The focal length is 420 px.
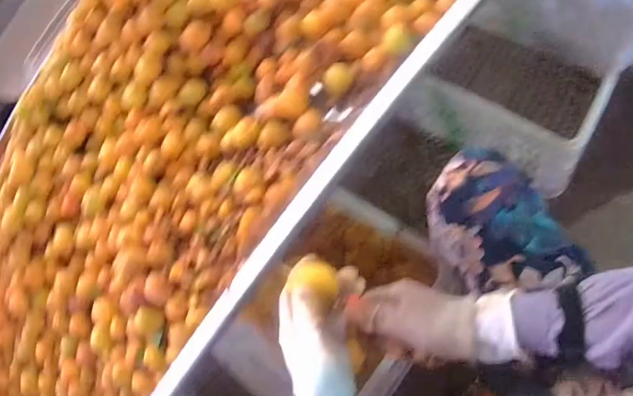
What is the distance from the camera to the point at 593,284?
0.905ft

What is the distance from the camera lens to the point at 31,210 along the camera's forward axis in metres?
0.65

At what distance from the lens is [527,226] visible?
391 mm

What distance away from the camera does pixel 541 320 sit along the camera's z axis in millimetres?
286

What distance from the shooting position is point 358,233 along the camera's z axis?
0.77 m

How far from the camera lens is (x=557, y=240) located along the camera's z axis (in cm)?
39.4

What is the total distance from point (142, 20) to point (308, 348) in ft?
1.85

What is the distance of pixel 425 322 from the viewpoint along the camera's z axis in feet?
1.06

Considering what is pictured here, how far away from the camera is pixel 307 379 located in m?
0.35

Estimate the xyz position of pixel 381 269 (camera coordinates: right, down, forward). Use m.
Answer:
(0.112, 0.123, 0.713)

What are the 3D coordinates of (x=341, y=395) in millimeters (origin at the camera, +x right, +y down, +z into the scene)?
(20, 177, 347)

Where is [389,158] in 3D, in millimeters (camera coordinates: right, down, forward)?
(168, -92, 961)

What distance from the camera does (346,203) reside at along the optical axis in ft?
2.24
